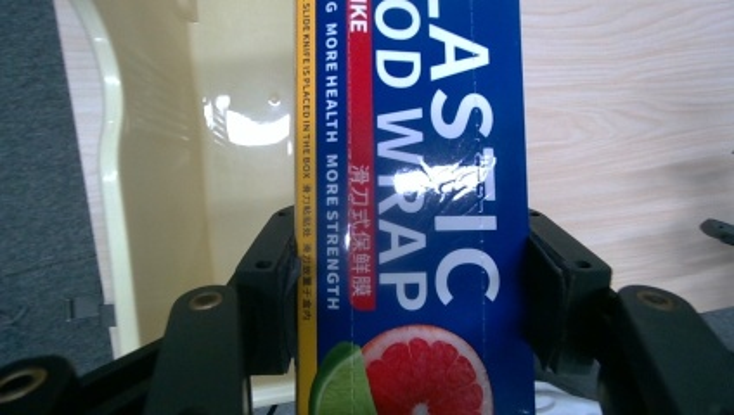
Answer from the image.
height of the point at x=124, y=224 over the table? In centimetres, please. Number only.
15.8
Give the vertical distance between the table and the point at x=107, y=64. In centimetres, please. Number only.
14.5
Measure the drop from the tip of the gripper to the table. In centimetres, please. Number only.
26.6
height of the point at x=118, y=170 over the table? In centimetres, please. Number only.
15.7
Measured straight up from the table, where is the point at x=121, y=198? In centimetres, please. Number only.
15.8
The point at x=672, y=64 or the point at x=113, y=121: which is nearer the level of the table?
point at x=672, y=64
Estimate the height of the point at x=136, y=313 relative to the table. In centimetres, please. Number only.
16.0
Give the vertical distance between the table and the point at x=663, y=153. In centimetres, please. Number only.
0.0
